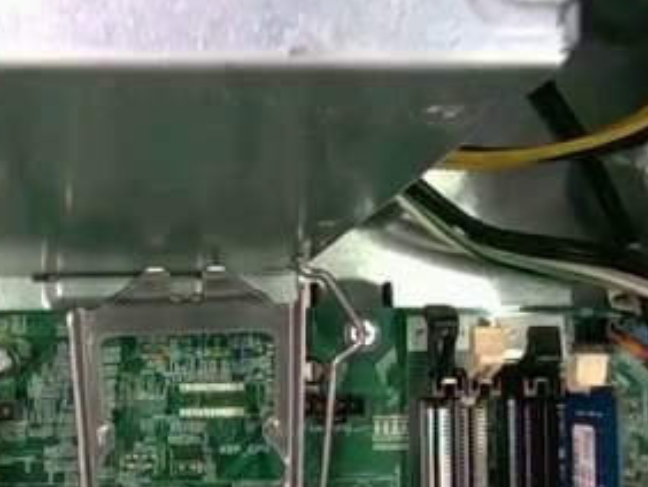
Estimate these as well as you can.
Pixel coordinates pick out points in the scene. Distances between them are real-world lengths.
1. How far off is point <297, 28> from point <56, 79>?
19 mm.
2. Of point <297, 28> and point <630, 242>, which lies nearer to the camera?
Point <297, 28>.
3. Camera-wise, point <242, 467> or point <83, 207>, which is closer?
Point <83, 207>.
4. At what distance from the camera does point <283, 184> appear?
115 mm.
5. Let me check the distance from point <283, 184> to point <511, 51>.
46 mm.
